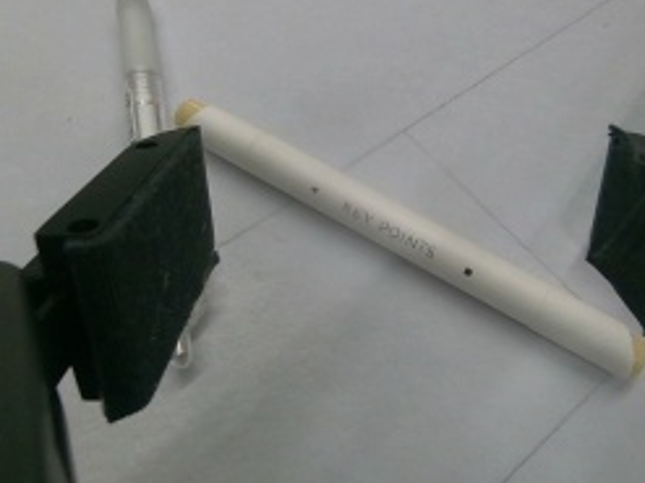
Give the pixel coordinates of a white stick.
(413,241)

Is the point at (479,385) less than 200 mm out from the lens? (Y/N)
Y

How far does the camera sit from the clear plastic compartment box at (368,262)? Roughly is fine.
no clear plastic compartment box in view

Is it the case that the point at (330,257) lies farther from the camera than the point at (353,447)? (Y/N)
Y

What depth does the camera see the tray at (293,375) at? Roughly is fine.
not visible

